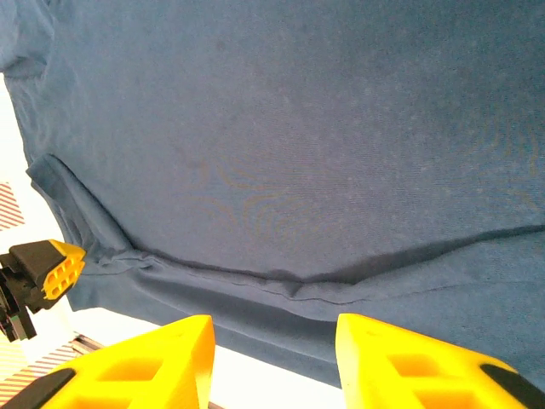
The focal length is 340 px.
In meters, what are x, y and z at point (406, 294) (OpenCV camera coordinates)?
(0.073, 0.047, 0.176)

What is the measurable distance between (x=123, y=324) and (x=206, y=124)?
355mm

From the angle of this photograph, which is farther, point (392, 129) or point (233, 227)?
point (233, 227)

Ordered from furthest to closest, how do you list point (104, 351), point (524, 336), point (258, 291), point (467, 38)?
point (258, 291), point (524, 336), point (467, 38), point (104, 351)

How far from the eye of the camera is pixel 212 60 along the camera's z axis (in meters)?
0.208

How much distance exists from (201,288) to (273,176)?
14.8cm

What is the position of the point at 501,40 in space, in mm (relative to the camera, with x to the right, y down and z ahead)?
(85, -60, 120)

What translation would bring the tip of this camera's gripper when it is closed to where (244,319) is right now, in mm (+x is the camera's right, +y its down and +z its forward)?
(-21, 58, 179)

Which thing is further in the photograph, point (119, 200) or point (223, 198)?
point (119, 200)

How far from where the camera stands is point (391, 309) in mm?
185

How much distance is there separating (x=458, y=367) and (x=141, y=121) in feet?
0.903

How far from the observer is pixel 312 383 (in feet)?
0.816

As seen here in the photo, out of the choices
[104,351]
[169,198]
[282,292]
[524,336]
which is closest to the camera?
[104,351]

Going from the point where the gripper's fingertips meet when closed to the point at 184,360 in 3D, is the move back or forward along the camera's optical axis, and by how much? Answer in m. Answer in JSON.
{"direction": "back", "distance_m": 0.026}

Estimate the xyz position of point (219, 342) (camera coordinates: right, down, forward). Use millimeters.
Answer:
(-46, 128, 313)

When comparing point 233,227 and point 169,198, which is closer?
point 233,227

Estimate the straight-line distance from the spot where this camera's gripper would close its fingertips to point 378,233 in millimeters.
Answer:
103

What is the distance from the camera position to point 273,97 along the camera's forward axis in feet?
0.620

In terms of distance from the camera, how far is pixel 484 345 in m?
0.160

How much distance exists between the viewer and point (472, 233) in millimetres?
147

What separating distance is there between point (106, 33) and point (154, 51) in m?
0.062

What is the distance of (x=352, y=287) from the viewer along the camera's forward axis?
195 mm

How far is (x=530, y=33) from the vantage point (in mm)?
115

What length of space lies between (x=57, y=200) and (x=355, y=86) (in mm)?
426

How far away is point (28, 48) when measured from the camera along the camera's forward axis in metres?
0.366

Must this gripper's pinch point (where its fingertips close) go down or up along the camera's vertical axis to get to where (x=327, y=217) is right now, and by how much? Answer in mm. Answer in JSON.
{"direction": "up", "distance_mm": 28}

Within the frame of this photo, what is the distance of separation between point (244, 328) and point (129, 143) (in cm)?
19.0
